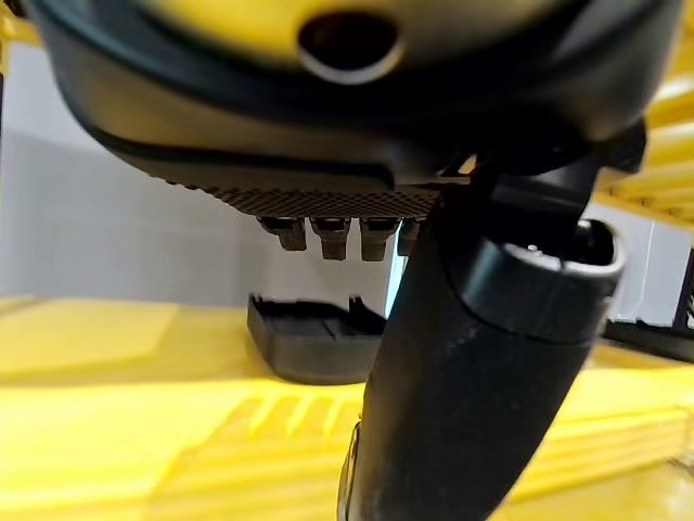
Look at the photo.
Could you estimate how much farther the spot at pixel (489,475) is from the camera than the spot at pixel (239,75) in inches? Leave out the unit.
0.9
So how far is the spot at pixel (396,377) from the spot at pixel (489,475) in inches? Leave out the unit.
1.1
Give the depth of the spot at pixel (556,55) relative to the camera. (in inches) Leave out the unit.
1.7
